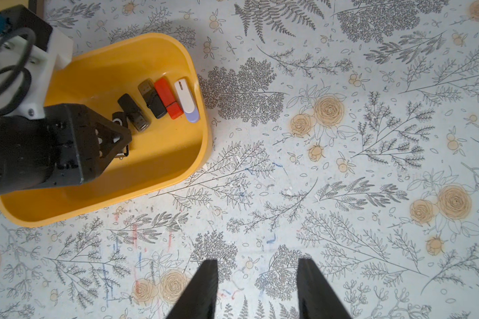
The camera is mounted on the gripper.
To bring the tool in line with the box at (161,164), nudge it left.
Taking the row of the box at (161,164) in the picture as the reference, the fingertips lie below it.
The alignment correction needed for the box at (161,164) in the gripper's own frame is 13.2 cm to the left and 7.2 cm down.
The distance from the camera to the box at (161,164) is 30.4 cm.
